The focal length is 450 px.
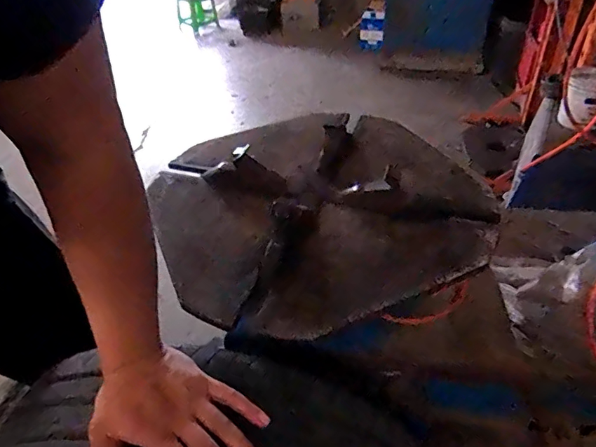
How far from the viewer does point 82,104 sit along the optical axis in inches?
14.42

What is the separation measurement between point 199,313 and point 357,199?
33.3cm

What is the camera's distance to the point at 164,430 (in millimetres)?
448

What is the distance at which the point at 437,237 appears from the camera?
27.70 inches

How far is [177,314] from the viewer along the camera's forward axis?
619mm

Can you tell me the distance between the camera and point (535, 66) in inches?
93.83

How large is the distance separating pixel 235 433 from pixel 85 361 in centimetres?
28.2

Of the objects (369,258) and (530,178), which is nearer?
(369,258)

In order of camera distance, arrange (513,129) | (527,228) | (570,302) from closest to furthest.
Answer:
1. (570,302)
2. (527,228)
3. (513,129)

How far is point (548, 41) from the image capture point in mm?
2157

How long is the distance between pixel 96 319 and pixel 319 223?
1.266ft

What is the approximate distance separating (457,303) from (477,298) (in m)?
0.043

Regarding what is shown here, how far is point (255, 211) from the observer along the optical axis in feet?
2.554

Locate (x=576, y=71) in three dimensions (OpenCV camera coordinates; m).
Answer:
(0.782, -0.426, 1.259)

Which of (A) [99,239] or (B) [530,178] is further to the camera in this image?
(B) [530,178]

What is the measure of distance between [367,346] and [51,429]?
474mm

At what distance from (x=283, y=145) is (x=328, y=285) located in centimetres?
39.7

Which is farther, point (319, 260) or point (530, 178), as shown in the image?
point (530, 178)

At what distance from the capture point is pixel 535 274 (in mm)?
801

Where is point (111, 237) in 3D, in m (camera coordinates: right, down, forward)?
(-0.173, 0.013, 0.417)

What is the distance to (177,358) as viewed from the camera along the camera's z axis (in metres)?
0.512

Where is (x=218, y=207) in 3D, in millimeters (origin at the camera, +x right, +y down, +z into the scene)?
(-141, -29, 794)

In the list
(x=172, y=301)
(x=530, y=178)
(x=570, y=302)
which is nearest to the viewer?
(x=172, y=301)
